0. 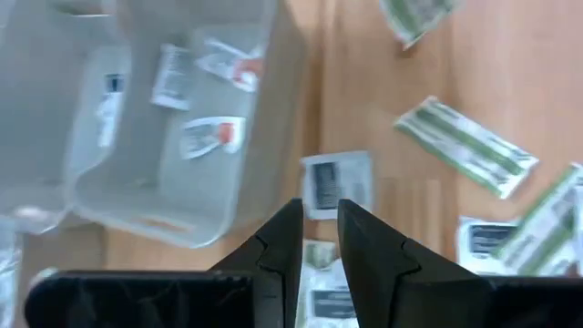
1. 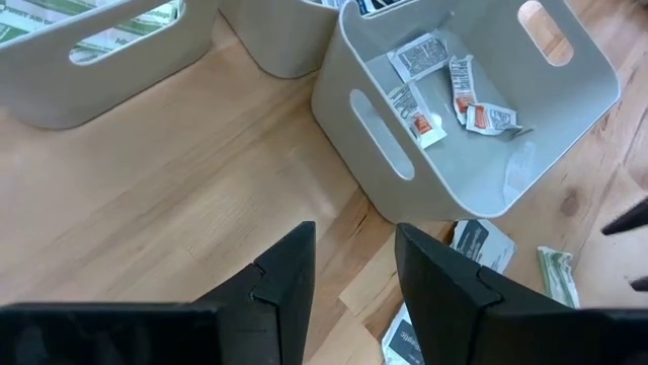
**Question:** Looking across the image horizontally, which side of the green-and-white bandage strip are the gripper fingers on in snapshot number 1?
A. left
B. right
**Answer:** A. left

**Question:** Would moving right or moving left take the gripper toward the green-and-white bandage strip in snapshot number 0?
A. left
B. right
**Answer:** B. right

